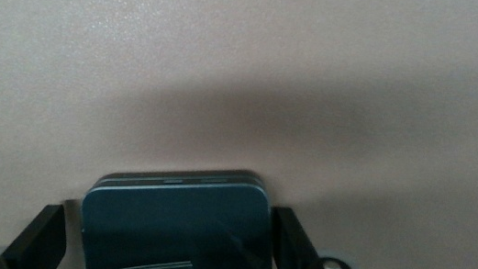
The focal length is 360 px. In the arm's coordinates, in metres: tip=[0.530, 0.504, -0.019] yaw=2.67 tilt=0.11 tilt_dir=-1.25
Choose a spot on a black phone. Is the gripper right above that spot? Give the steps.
Black phone: at (176, 240)
Going straight down, the gripper lands at: (172, 216)
Gap right in the image: about 0.005 m
Gap up in the image: about 0.003 m
Image right, in the arm's axes = (cos(yaw), sin(yaw)) = (cos(2.67), sin(2.67)) = (-0.891, 0.454)
Image up, in the arm's axes = (-sin(yaw), cos(yaw)) = (-0.454, -0.891)
Move = gap right * image right + gap up * image up = 0.005 * (-0.891, 0.454) + 0.003 * (-0.454, -0.891) = (-0.006, 0.000) m
Target = tip + move = (0.530, 0.504) + (-0.006, 0.000) = (0.524, 0.504) m
Length of the move = sqrt((-0.006)^2 + 0.000^2) = 0.006 m
Lined up (within 0.02 m)? 0.006 < 0.02, so yes
